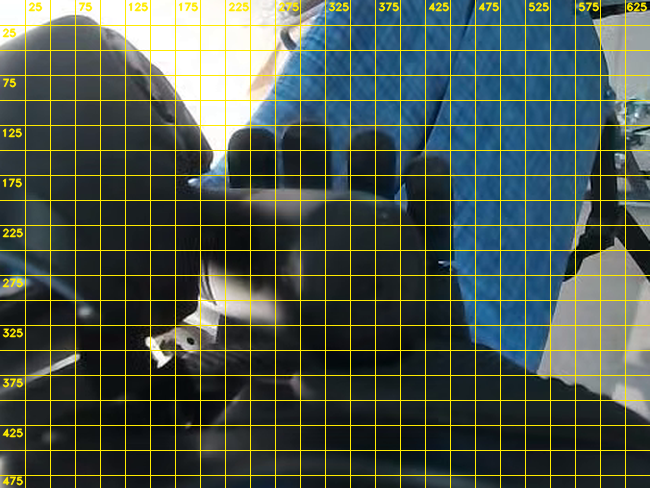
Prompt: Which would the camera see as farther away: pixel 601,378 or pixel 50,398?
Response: pixel 601,378

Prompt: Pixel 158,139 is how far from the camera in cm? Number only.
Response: 7.4

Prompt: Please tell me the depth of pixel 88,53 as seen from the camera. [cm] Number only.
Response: 6.8

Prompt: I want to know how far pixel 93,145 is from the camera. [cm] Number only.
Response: 6.3

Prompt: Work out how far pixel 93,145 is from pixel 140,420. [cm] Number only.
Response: 4.0

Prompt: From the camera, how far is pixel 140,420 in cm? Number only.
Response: 5.6

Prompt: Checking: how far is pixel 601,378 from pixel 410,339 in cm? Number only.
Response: 78.9

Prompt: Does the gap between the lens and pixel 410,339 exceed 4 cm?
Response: Yes.

